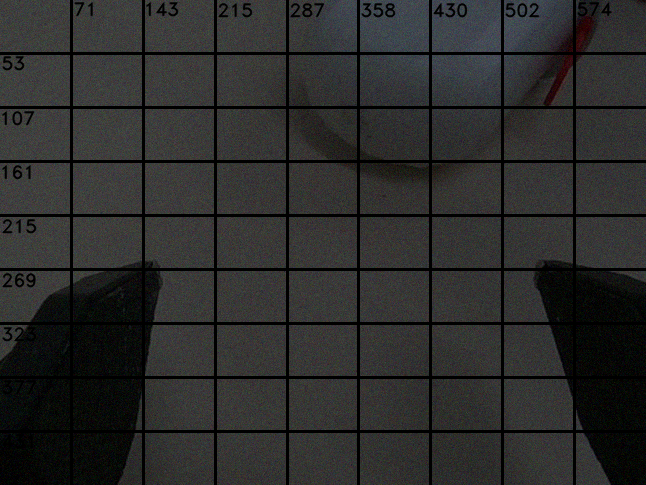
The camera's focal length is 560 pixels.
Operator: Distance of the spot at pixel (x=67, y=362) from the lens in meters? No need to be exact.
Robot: It's about 0.06 meters away.
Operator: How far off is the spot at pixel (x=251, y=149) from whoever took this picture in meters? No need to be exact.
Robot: Estimated at 0.16 meters.
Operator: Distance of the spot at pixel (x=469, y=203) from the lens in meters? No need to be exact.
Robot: 0.15 meters or so.
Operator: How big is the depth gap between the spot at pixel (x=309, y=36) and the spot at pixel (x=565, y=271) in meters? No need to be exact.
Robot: Close to 0.06 meters.
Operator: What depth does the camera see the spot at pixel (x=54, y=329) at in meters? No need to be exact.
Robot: The spot at pixel (x=54, y=329) sits about 0.07 meters away.
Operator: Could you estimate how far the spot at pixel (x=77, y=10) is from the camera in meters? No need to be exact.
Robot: I'd estimate 0.21 meters.
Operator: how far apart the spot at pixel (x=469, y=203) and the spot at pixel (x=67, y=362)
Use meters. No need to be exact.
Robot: Looks like 0.12 meters.
